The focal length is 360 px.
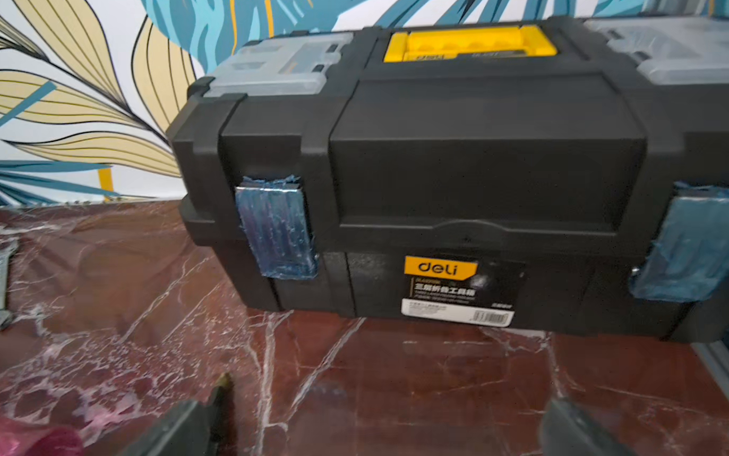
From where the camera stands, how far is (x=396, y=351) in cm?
29.4

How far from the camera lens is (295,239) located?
244 millimetres

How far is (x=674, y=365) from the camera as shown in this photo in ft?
0.863

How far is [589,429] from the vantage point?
0.260 feet

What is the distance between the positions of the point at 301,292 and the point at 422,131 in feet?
0.544

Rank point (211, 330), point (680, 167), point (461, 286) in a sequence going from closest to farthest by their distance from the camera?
1. point (680, 167)
2. point (461, 286)
3. point (211, 330)

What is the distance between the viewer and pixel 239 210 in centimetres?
23.9

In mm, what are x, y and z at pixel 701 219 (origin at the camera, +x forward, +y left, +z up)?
(188, -182, 4)

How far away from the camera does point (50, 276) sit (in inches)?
15.78

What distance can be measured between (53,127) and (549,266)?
59.7 centimetres

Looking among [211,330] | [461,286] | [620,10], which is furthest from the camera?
[620,10]

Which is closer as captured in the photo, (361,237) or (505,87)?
(505,87)

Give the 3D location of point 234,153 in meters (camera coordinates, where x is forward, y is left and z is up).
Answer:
(0.226, 0.081, 0.044)

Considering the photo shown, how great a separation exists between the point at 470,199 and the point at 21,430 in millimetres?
290

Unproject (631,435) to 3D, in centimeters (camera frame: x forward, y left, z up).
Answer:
(23.5, -17.5, -12.6)

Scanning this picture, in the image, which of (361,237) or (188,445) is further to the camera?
(361,237)

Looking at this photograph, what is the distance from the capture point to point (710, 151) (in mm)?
176

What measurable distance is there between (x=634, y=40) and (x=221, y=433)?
1.272ft

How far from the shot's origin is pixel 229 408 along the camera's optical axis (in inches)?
10.84

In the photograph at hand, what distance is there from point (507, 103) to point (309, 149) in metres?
0.116

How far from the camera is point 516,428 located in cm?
24.5

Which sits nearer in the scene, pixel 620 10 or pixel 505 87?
pixel 505 87

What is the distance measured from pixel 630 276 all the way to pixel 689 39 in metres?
0.152
